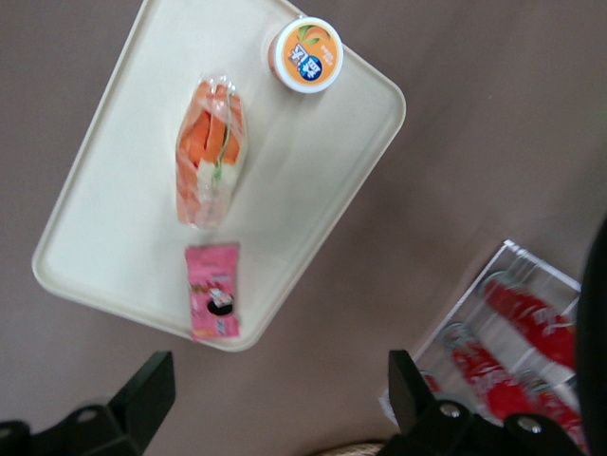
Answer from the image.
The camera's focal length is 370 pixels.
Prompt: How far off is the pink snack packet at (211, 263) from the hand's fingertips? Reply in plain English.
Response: Estimated at 0.265 m.

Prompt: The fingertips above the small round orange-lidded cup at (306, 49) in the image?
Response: No.

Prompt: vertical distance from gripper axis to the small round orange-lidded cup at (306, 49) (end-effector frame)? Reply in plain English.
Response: A correction of 0.173 m up.

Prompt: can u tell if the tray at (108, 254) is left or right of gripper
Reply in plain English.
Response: That's left.

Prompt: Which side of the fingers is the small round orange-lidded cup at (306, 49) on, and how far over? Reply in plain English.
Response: Probably 0.008 m to the right.

